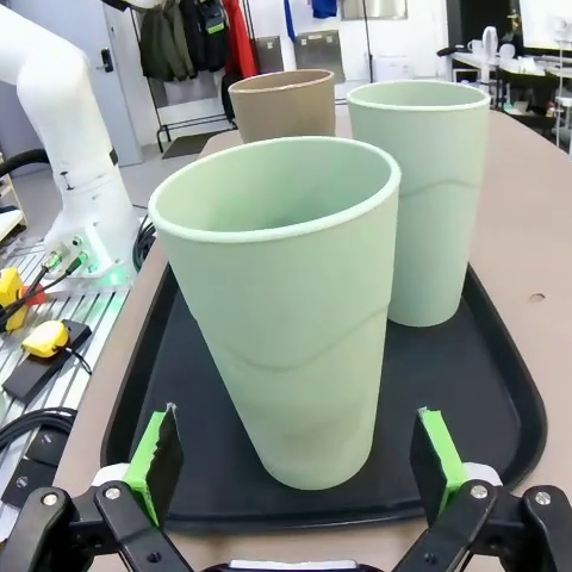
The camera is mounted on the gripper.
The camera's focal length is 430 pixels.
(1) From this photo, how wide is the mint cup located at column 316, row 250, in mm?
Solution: Approximately 71 mm.
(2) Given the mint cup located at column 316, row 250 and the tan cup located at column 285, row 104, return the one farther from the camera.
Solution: The tan cup is deeper.
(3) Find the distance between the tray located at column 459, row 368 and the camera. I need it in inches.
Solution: The depth is 10.3 in.
